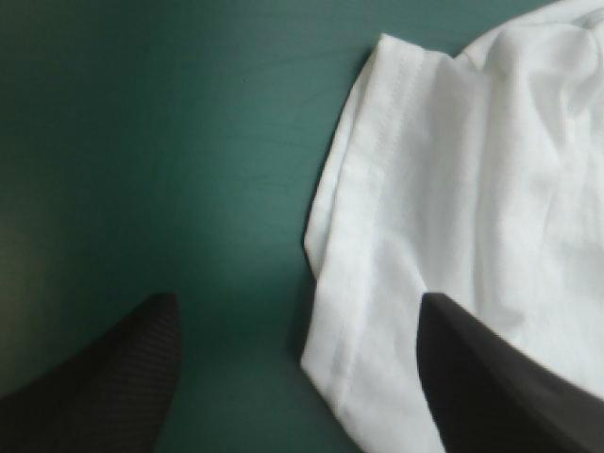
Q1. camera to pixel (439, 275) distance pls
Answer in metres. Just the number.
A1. 0.181

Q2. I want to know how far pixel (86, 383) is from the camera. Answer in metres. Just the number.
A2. 0.076

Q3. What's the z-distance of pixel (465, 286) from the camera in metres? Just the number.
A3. 0.180

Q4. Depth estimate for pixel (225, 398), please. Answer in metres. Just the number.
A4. 0.177

